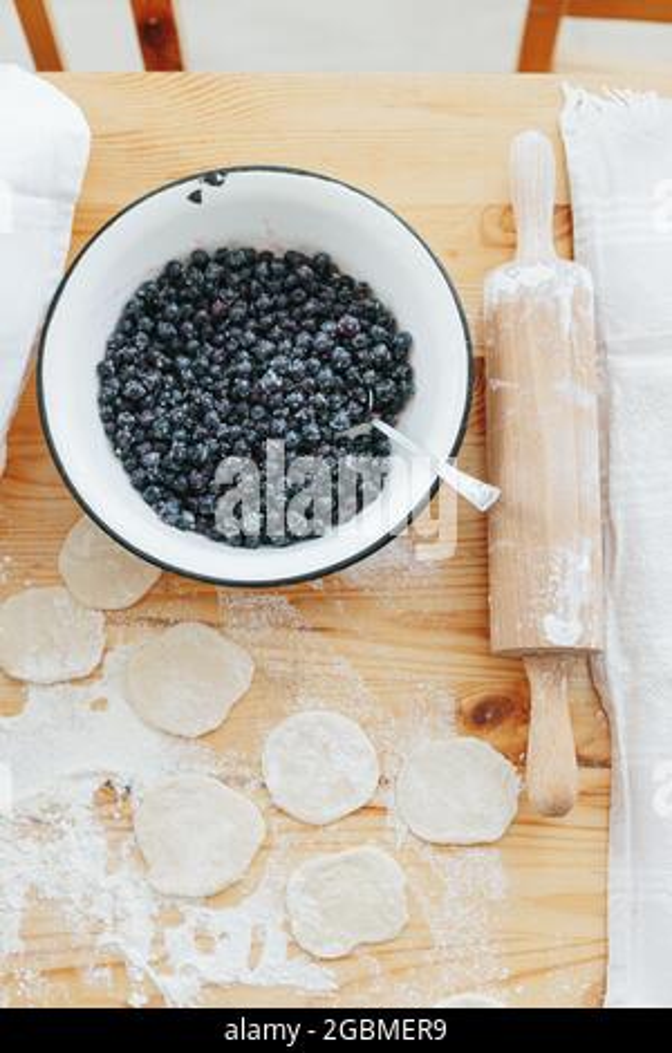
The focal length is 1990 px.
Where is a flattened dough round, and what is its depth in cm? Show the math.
Pixel: (198, 836)
Opposite edges: (137, 839), (265, 832)
Size in pixels = sqrt((265 - 137)**2 + (839 - 832)**2) = 128 px
True size ~ 8.0 cm
Distance = focal length * true size / size in pixels = 1990 * 8.0 / 128 = 124.4 cm
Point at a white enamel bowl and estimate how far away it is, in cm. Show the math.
Pixel: (263, 227)
Opposite edges: (43, 424), (451, 285)
Size in pixels = sqrt((451 - 43)**2 + (424 - 285)**2) = 431 px
True size ~ 26.6 cm
Distance = focal length * true size / size in pixels = 1990 * 26.6 / 431 = 122.8 cm
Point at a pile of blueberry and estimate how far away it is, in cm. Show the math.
Pixel: (249, 384)
Opposite edges: (104, 424), (411, 339)
Size in pixels = sqrt((411 - 104)**2 + (424 - 339)**2) = 319 px
True size ~ 19.8 cm
Distance = focal length * true size / size in pixels = 1990 * 19.8 / 319 = 123.5 cm
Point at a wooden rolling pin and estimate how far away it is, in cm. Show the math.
Pixel: (540, 469)
Opposite edges: (534, 133), (554, 812)
Size in pixels = sqrt((554 - 534)**2 + (812 - 133)**2) = 679 px
True size ~ 42.1 cm
Distance = focal length * true size / size in pixels = 1990 * 42.1 / 679 = 123.4 cm
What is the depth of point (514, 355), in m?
1.24
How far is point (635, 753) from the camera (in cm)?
124.6
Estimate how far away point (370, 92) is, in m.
1.32
